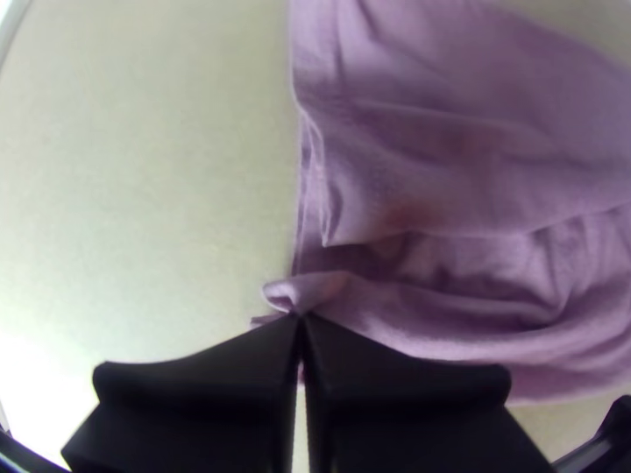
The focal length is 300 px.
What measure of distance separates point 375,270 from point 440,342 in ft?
0.162

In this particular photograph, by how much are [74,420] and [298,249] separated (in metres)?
0.197

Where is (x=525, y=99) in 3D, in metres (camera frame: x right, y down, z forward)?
(0.124, -0.080, 0.132)

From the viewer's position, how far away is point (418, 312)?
0.131 m

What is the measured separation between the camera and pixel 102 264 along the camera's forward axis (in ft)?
0.419

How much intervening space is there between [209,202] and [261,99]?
0.054 meters

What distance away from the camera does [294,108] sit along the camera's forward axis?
129mm

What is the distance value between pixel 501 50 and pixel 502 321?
0.156 meters

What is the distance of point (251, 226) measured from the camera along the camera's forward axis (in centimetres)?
12.9

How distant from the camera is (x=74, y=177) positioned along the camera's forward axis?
128mm

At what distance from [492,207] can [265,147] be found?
10.9 cm

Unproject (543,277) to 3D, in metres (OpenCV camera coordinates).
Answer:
(0.124, 0.021, 0.128)

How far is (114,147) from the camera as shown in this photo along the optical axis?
12.8 cm

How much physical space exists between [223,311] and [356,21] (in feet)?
0.522

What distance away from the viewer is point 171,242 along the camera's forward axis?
12.8cm

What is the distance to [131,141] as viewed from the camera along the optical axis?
0.128 m

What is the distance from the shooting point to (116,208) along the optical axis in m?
0.128

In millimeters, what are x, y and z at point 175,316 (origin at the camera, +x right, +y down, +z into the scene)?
(-66, 38, 128)
